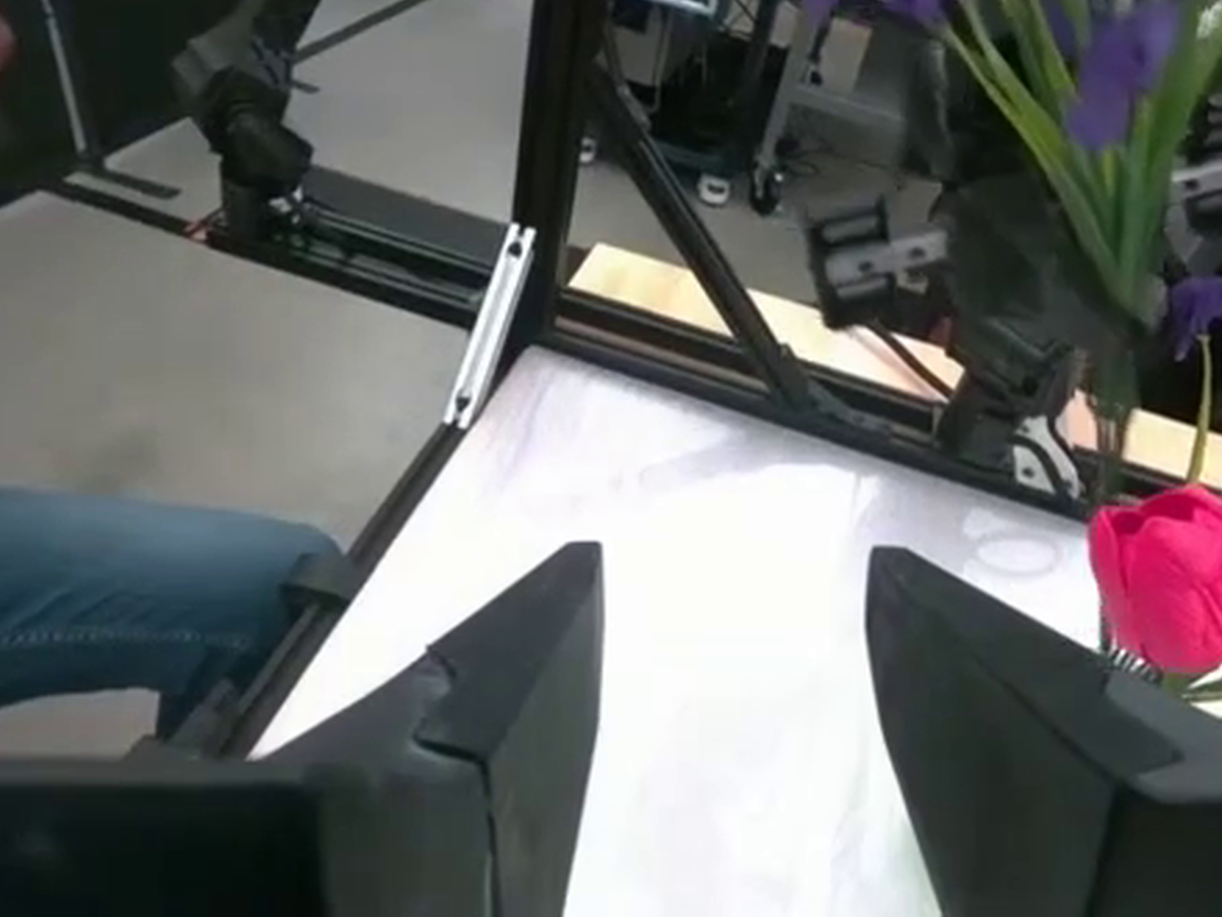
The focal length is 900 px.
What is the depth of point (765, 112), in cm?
280.4
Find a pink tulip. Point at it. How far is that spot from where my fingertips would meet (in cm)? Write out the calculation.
Where the fingertips would meet: pixel (745, 574), depth ≈ 10.9 cm
Pink tulip: pixel (1181, 571), depth ≈ 19.3 cm
Forward = object depth - fingertip depth = 19.3 - 10.9 = 8.4 cm
Right of the fingertips ≈ 10.3 cm
Down from the fingertips ≈ 1.4 cm
Total distance = √(forward² + right² + down²) = √(8.4² + 10.3² + 1.4²) = 13.4 cm
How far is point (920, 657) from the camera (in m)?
0.088
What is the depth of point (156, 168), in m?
2.369
